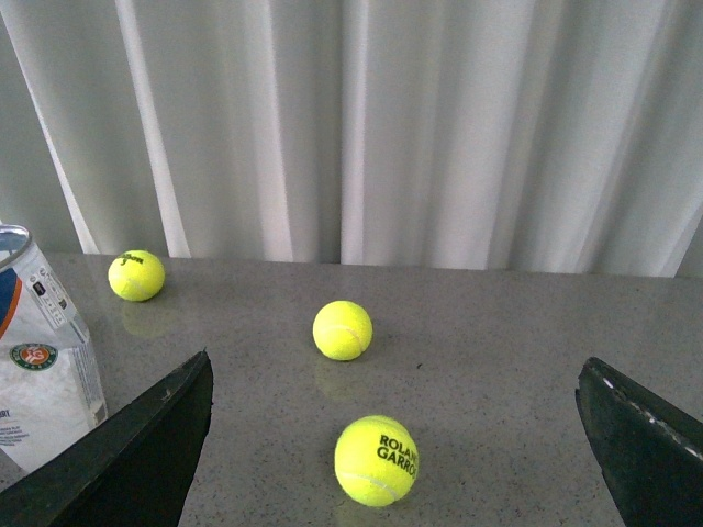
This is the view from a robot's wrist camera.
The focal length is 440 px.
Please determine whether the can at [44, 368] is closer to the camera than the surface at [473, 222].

yes

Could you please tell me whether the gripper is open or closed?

It is open.

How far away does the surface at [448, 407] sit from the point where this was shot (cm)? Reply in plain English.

45.7 cm, roughly.

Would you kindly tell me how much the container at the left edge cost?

I'm sorry, but I can't tell its price from the photo.

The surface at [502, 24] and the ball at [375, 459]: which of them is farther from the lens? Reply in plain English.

My answer is the surface at [502, 24].

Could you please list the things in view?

Three tennis balls, a container, a curtain, a grey surface and gripper fingers.

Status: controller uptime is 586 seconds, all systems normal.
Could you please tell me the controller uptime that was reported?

586 seconds.

